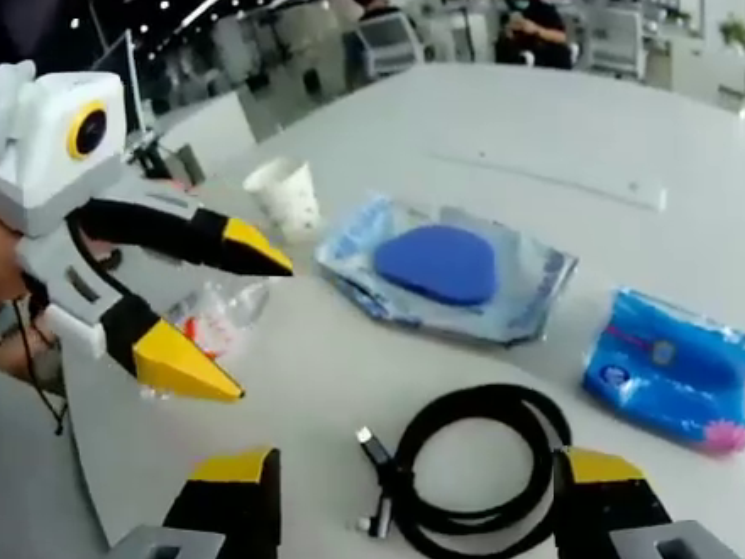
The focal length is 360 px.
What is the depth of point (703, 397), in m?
0.163
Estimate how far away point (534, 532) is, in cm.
15.0
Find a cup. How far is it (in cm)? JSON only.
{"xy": [286, 199], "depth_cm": 32.5}
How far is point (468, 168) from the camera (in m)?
0.422
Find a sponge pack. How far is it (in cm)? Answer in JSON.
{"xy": [446, 270], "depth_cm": 28.3}
